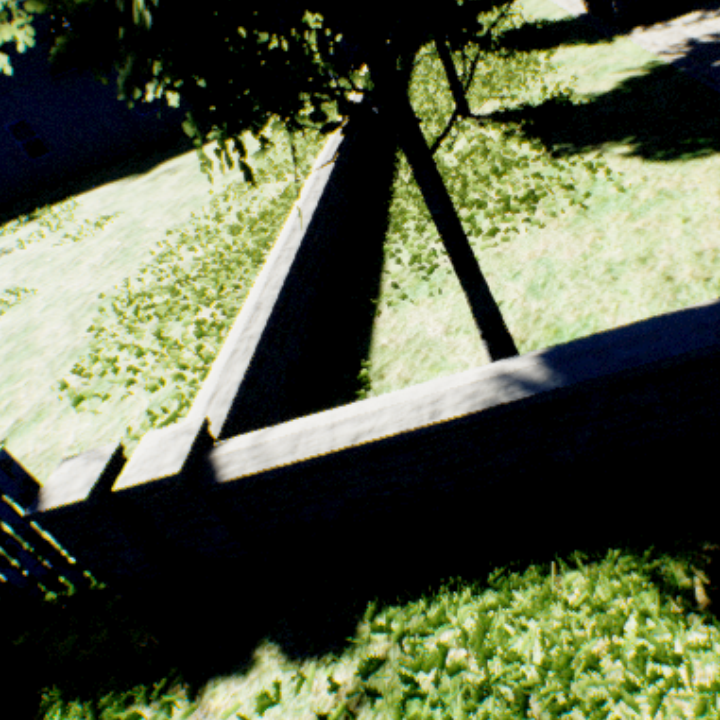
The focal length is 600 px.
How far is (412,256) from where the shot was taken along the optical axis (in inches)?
259

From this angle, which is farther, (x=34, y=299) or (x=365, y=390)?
(x=34, y=299)

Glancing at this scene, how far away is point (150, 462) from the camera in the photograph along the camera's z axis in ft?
12.5

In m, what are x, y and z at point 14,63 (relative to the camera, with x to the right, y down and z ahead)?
(-12.29, -10.80, 22.05)

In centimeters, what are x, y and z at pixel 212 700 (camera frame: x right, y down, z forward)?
(-75, 177, 367)

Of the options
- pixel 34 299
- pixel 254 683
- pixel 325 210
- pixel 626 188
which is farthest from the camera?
pixel 34 299

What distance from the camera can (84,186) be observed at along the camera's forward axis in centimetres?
2098

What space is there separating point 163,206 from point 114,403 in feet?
26.2

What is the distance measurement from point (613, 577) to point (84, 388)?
6460mm

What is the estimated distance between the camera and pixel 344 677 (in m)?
3.39

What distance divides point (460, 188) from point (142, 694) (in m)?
6.16

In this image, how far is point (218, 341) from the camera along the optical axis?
7000 millimetres

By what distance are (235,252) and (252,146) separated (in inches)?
290

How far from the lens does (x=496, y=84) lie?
10747 millimetres

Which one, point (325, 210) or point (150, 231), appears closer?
point (325, 210)

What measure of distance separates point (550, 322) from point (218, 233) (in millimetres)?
7165

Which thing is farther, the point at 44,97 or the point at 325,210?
the point at 44,97

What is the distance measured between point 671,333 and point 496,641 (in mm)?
1740

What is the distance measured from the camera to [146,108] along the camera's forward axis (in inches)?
1278

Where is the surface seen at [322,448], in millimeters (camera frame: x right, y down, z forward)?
(-190, 467, 3573)

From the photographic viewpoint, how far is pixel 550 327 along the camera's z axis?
4732mm

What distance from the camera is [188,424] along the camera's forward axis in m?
3.97

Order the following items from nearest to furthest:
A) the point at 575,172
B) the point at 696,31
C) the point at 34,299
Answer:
the point at 575,172
the point at 696,31
the point at 34,299
